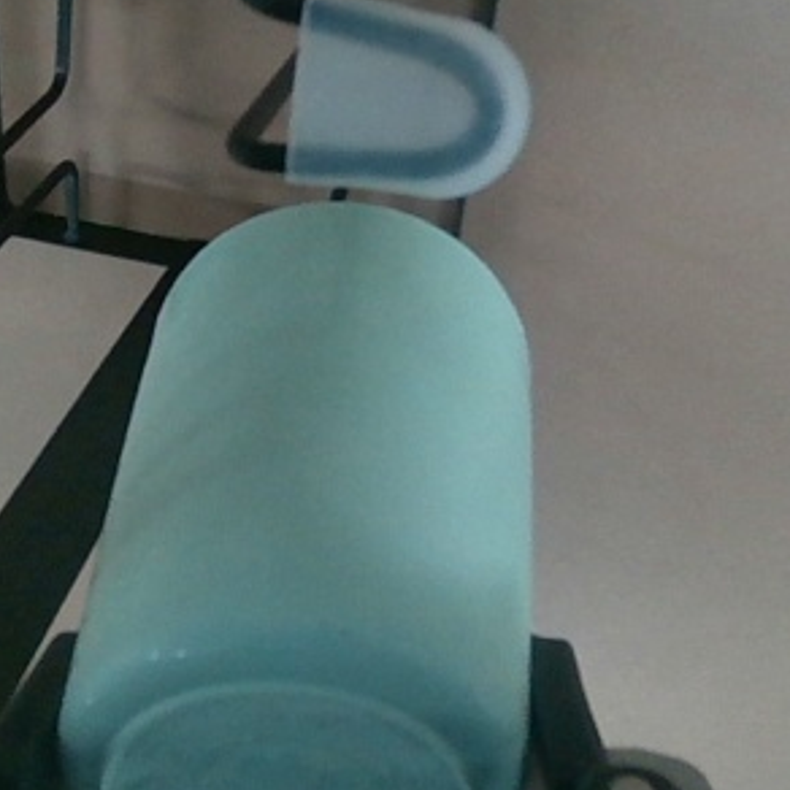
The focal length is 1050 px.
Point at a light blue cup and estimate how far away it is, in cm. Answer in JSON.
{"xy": [293, 729], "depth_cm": 11.4}
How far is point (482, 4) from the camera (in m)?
0.250
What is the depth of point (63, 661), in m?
0.141
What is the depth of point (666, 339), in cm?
29.1
